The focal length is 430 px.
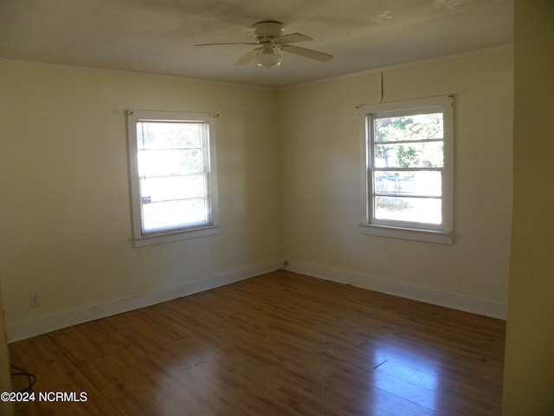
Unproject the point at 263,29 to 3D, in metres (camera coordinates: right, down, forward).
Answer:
(-0.09, -1.24, 3.00)

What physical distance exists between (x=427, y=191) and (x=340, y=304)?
1.53m

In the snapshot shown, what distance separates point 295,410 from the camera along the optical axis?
274 centimetres

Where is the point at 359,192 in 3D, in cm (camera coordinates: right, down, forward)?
(99, -18, 516)

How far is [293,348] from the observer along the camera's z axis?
3.62m

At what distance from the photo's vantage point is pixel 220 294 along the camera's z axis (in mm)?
5145

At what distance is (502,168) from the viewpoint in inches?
159

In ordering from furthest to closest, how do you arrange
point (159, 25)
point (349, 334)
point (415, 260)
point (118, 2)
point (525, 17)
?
point (415, 260) → point (349, 334) → point (159, 25) → point (118, 2) → point (525, 17)

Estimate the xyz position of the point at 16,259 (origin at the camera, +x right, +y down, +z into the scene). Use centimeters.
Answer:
(-236, 47, 391)

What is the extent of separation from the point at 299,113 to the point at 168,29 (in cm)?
289

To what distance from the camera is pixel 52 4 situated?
2.53 m

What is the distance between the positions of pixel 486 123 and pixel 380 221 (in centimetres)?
157

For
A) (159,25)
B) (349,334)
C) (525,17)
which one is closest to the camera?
(525,17)

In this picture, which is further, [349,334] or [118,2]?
[349,334]

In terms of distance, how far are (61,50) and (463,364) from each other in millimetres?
4060

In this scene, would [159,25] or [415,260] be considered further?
[415,260]

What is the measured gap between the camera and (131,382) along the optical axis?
315 cm

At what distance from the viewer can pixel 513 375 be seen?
1958mm

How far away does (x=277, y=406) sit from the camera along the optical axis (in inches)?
110

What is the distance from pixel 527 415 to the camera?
75.4 inches

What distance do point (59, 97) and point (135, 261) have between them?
181 cm

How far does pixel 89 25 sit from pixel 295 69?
231 cm
